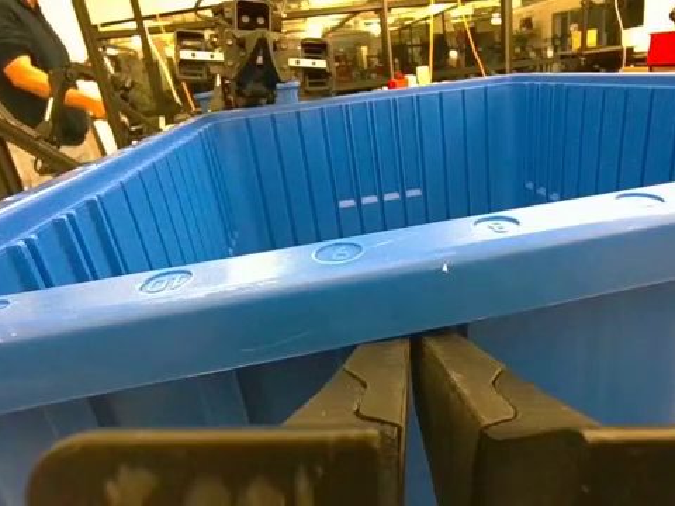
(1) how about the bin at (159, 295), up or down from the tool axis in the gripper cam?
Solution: up
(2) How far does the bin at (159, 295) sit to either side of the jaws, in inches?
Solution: 2.1 to the left
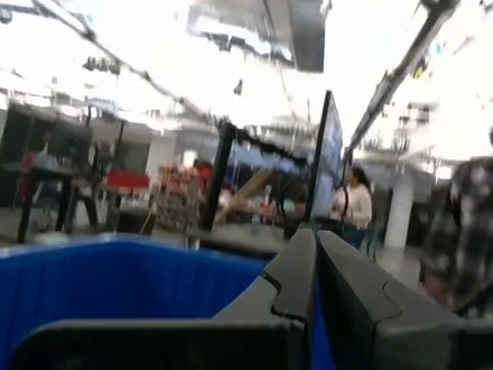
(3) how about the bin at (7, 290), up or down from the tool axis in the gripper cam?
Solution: down
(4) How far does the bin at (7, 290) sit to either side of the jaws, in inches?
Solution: 11.8 to the left
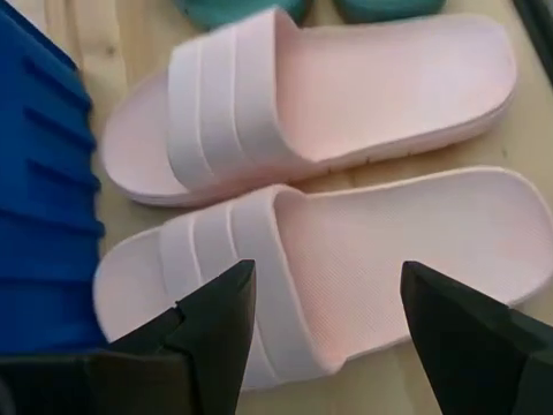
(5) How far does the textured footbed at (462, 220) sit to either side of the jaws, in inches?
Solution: 3.2 to the right
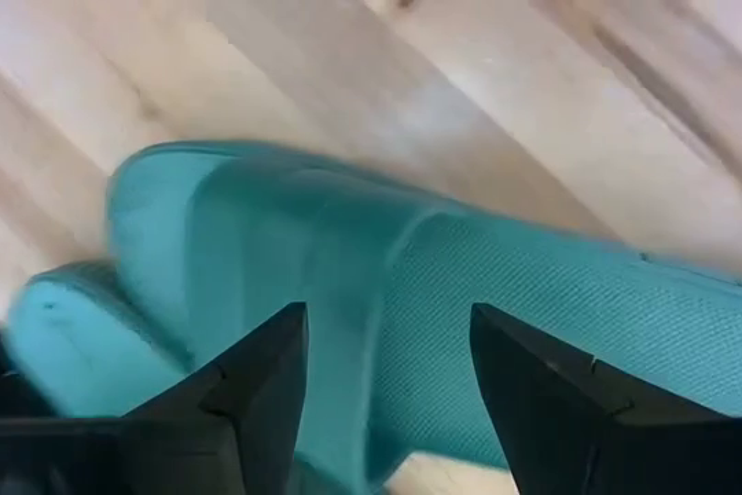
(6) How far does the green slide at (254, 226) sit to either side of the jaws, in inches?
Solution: 1.7 to the left
